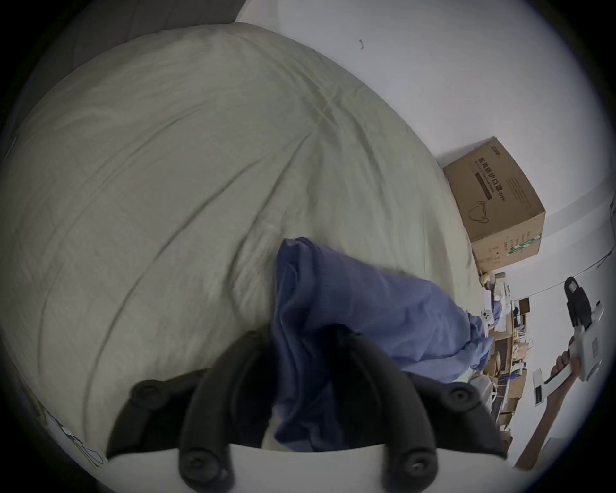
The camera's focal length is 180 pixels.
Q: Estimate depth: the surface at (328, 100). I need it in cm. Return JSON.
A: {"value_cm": 25.7}
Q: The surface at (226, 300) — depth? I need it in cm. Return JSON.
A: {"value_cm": 9.2}
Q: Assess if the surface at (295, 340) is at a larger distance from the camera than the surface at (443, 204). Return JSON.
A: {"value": false}
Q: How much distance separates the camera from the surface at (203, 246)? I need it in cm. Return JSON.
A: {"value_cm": 9.4}
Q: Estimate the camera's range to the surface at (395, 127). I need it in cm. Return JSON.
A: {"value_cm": 48.4}
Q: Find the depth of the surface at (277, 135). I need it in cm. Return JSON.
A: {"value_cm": 15.6}
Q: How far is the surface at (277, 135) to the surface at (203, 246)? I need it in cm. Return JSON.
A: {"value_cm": 12.9}
